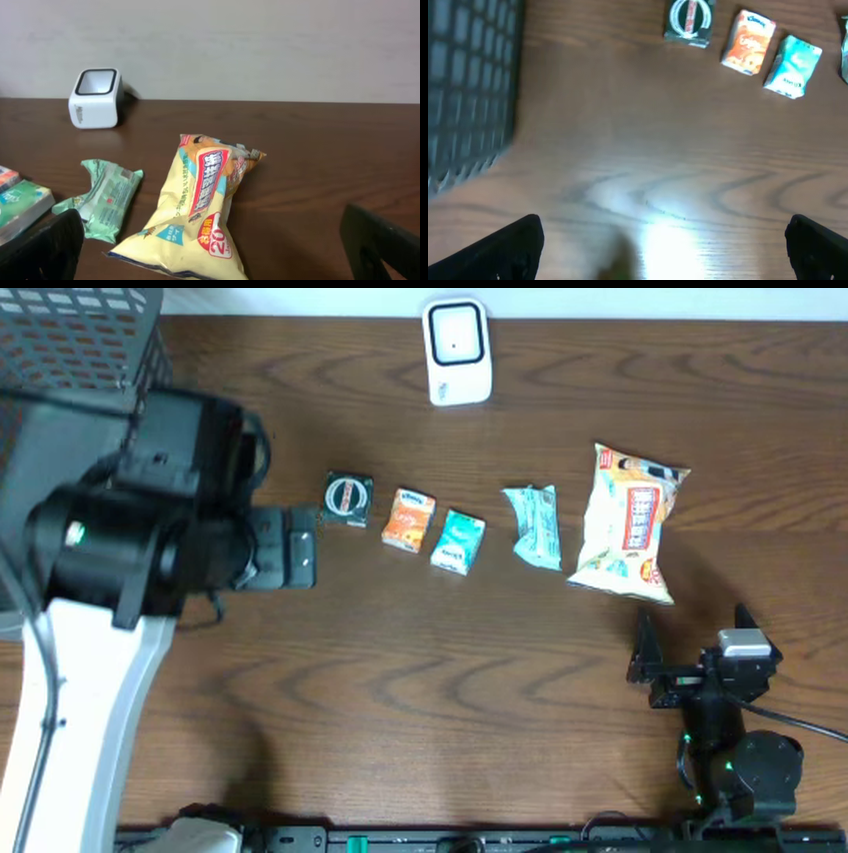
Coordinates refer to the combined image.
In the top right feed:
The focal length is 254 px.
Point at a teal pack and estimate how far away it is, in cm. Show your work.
Position in the image: (793, 65)
Edges: (781, 94), (804, 41)
Apparent size = √((804 − 781)² + (94 − 41)²) = 58 px
Real size ≈ 7.6 cm
Distance = focal length × real size / apparent size = 254 × 7.6 / 58 = 33.3 cm
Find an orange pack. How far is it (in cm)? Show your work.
Position in the image: (749, 41)
Edges: (729, 36), (767, 49)
Apparent size = √((767 − 729)² + (49 − 36)²) = 40 px
Real size ≈ 5.5 cm
Distance = focal length × real size / apparent size = 254 × 5.5 / 40 = 34.9 cm
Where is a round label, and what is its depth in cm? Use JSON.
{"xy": [689, 18], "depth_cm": 33.8}
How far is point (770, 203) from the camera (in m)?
0.390
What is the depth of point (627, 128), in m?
0.369
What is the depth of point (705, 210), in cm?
38.5
